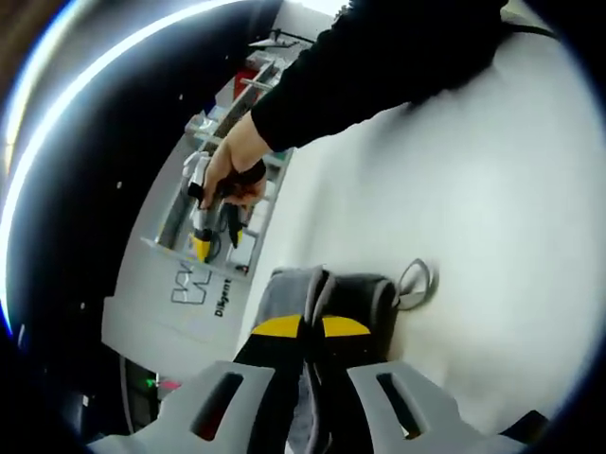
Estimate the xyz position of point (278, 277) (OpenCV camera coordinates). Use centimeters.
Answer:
(-4.9, 9.1, 35.1)

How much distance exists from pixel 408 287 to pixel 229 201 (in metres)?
0.324

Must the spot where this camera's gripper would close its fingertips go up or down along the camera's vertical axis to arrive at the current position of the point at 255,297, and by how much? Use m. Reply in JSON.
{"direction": "down", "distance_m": 0.234}

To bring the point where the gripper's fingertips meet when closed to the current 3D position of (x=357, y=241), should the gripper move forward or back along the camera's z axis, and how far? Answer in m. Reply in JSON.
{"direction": "forward", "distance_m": 0.078}

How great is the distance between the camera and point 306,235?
0.384 meters

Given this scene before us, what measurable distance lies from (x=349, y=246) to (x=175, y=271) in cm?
283.4

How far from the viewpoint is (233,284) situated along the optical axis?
2.539 metres

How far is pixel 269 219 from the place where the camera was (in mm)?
2453

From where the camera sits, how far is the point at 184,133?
112.77 inches

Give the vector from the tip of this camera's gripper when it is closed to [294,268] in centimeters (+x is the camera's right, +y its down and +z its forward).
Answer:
(-1.9, 2.9, 25.6)

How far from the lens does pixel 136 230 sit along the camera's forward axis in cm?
219.8

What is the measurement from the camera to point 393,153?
0.182m

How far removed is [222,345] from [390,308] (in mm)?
2806

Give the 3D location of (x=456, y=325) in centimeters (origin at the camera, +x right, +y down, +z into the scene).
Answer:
(7.7, 5.0, 7.2)

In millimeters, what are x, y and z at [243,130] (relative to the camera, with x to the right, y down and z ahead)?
(-83, -128, 237)

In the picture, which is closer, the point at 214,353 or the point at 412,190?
the point at 412,190

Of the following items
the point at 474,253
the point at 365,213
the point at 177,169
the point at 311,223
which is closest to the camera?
the point at 474,253

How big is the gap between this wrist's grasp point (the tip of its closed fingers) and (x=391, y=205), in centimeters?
11.0

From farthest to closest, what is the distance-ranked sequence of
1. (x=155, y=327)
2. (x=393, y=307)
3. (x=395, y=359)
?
(x=155, y=327) > (x=393, y=307) > (x=395, y=359)

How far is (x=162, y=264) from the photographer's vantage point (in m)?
2.240

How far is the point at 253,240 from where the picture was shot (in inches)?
96.50

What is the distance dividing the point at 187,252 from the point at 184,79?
2.695 meters

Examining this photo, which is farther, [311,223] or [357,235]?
[311,223]

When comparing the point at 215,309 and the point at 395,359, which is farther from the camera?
the point at 215,309

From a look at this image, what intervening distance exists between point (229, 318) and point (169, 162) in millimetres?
2630

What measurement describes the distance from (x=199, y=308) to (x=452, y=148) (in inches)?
113.34

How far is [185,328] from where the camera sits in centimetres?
206.5
